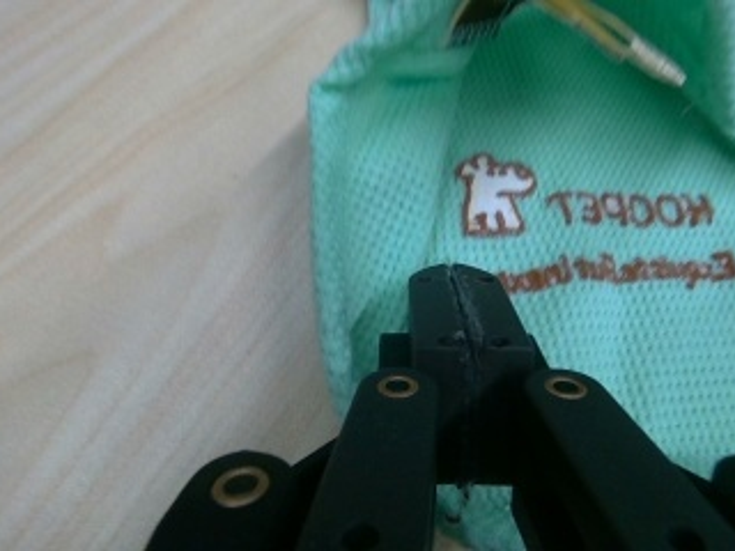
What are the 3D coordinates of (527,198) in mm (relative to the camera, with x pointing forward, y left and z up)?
(110, -36, 17)

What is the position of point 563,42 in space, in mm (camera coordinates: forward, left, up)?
(133, -54, 64)

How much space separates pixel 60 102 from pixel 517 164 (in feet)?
0.40

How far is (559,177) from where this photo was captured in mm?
114

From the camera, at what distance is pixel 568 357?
0.09 m

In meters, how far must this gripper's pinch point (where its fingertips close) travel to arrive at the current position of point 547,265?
0.02

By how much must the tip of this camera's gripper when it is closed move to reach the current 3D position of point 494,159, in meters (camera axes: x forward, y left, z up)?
(0.003, -0.012, 0.035)

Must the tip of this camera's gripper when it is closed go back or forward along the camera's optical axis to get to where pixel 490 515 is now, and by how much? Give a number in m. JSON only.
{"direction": "back", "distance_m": 0.028}

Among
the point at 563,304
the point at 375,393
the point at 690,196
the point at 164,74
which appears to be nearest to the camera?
the point at 375,393

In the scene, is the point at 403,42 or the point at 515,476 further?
the point at 403,42

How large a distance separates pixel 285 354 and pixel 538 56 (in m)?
0.10

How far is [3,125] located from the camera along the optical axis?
0.14 meters

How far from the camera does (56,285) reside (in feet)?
0.40

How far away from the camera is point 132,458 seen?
0.11 meters

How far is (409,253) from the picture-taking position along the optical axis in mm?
102

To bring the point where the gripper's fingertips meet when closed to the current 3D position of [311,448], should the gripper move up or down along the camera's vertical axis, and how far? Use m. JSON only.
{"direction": "down", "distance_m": 0.030}

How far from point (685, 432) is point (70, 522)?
0.404 ft

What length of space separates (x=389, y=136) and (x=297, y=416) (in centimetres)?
6.5

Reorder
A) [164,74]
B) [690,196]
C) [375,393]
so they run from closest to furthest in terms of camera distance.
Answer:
[375,393] → [690,196] → [164,74]

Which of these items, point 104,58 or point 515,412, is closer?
point 515,412

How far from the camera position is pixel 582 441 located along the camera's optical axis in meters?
0.06

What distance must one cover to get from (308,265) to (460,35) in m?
0.06

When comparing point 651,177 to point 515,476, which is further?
point 651,177

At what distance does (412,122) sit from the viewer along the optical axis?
0.11 m

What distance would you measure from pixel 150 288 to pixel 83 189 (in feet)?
0.11

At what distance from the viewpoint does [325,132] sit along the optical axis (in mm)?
104

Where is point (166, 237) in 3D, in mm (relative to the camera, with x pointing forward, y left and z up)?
(125, 48, 9)
